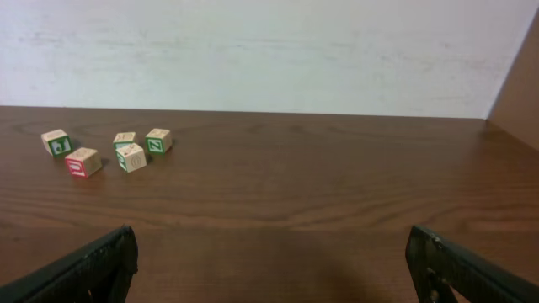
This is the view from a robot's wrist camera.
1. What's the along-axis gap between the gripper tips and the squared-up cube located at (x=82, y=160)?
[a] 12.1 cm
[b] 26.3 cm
[b]
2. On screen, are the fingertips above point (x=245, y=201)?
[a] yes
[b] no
[b]
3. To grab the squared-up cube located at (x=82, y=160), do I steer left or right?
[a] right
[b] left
[b]
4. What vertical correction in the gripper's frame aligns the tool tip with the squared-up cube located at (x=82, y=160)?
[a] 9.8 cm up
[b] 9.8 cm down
[b]
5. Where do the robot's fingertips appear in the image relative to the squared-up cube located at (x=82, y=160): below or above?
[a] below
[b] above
[a]
